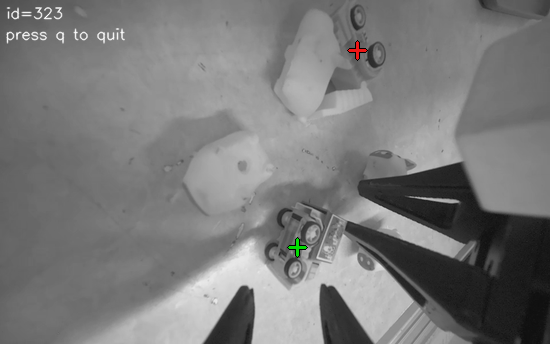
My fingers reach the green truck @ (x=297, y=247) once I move 0.4 inches to the right, 0.2 inches up and 0.8 inches forward.
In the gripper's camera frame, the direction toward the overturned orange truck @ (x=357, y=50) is up.
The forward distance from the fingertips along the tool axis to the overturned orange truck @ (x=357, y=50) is 2.5 inches.
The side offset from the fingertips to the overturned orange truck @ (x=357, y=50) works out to 1.7 inches to the right.
